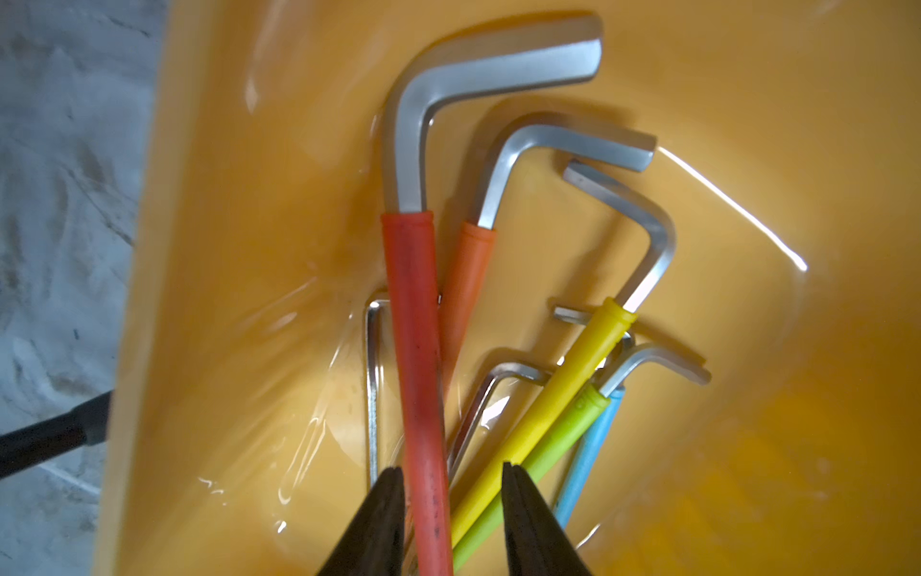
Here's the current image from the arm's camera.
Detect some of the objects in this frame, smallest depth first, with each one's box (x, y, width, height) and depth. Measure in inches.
1. orange hex key: [439, 112, 217, 274]; 3.2 in
2. yellow hex key: [451, 160, 225, 386]; 3.6 in

